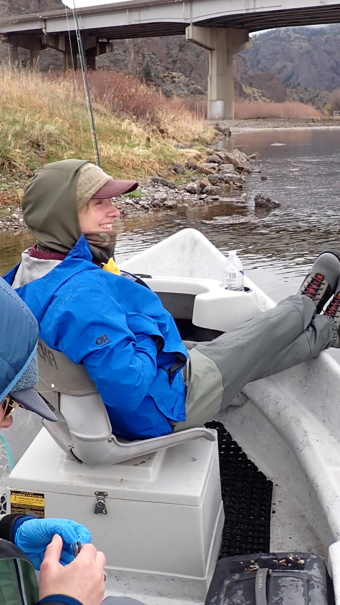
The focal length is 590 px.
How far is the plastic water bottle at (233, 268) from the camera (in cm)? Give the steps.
Endpoints: (234, 250), (234, 290)
Physical size ≈ 18.6 cm
Size in pixels = 290 − 250 = 40 px
Depth = focal length × physical size ÷ size in pixels = 590 × 18.6 ÷ 40 = 274.4 cm
